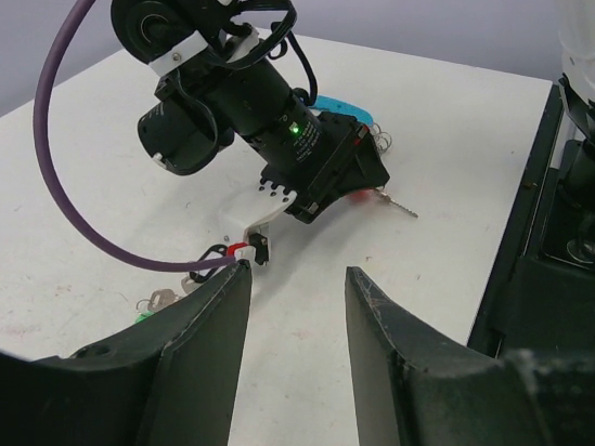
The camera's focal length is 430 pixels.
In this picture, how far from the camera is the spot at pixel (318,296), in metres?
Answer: 0.382
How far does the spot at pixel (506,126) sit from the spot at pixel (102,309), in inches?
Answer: 20.1
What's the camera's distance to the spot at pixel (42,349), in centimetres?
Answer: 36.6
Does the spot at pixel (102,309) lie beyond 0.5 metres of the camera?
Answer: no
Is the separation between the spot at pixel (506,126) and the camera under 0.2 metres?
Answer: no
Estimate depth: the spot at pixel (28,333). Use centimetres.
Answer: 37.8
